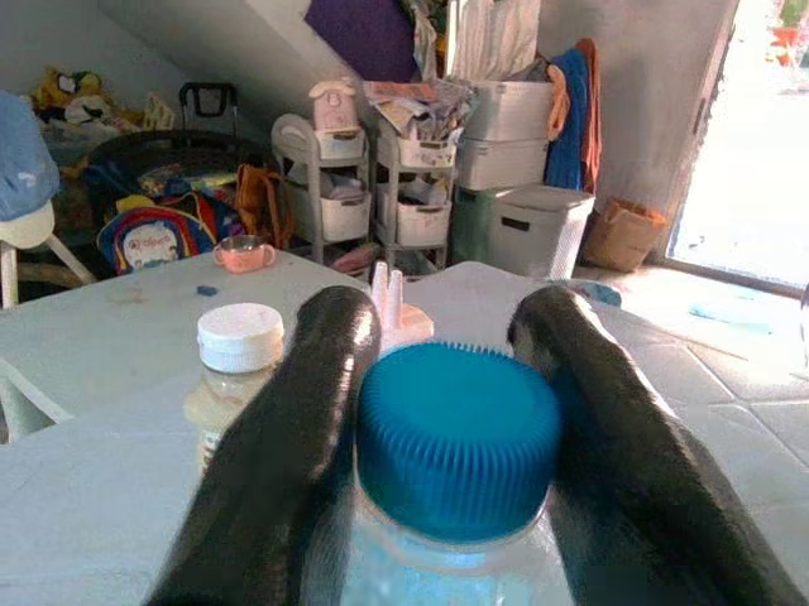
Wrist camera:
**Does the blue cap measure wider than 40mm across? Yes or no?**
No

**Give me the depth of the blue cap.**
Roughly 68mm

